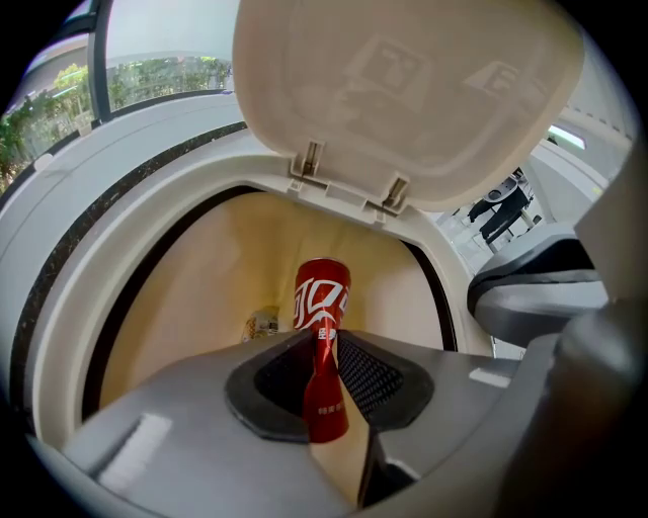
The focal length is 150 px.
Between the spot at pixel (208, 134) and the spot at pixel (446, 217), the greater distance from the camera belongs to the spot at pixel (208, 134).
